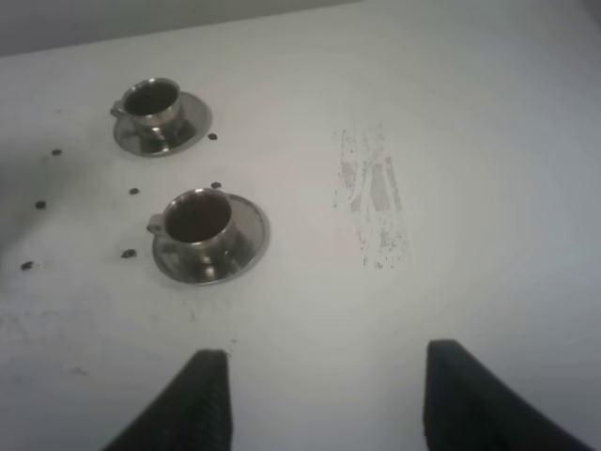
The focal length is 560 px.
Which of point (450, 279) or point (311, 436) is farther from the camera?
point (450, 279)

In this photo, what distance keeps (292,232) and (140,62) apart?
33.0 cm

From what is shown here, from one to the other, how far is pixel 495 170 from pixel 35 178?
1.406 ft

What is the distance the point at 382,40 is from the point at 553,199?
275mm

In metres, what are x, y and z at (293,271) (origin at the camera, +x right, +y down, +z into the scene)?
(-0.004, 0.033, 0.443)

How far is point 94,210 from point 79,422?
0.20 m

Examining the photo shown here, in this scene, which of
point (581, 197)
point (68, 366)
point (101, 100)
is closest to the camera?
point (68, 366)

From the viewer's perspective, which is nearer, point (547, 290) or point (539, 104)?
point (547, 290)

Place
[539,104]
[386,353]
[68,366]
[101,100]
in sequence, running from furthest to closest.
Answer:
[101,100] > [539,104] > [68,366] > [386,353]

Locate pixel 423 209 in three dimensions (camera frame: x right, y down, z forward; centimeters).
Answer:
(10.2, -1.7, 46.5)

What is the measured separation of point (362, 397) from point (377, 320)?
0.06 meters

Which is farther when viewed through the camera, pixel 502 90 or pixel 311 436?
pixel 502 90

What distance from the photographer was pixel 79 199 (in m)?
0.53

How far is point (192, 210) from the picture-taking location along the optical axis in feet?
1.49

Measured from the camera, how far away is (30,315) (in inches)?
17.73

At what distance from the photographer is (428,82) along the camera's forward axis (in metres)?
0.57

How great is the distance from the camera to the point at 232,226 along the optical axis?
1.440ft

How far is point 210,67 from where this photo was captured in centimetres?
63.8

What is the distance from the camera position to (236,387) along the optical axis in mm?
387

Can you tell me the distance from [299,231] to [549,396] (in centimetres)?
21.8

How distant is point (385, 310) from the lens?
0.41 metres

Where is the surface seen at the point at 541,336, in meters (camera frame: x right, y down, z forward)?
(0.162, 0.072, 0.380)

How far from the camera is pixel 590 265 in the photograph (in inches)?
16.12
